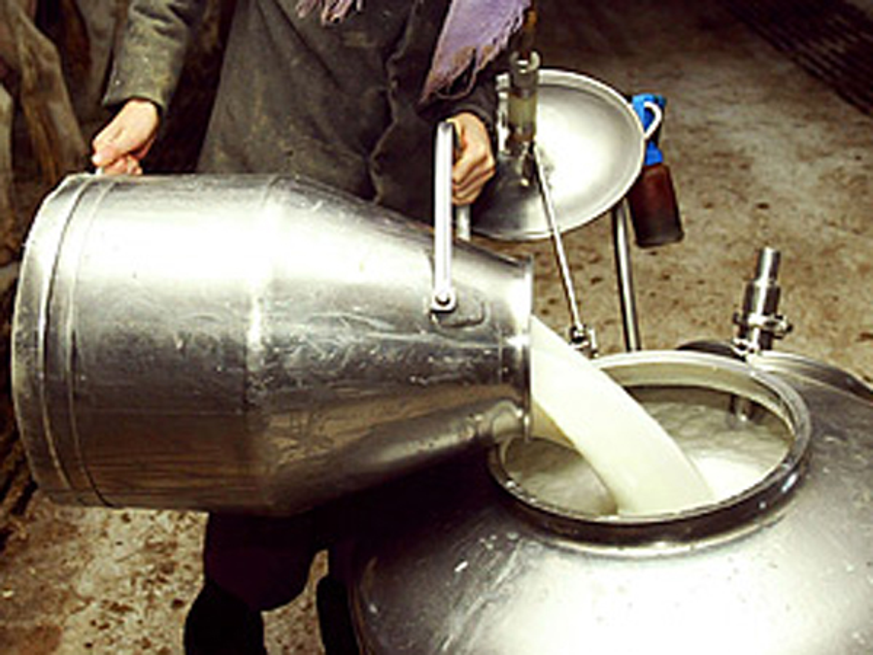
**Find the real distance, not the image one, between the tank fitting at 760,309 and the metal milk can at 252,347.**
0.66 metres

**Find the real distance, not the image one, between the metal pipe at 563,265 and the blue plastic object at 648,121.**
0.36 metres

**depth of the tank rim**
1.39 metres

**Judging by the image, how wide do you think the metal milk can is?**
0.27 metres

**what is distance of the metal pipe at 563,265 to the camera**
1.79 metres

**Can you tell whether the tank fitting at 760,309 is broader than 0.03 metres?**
yep

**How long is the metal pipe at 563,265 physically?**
0.22 metres

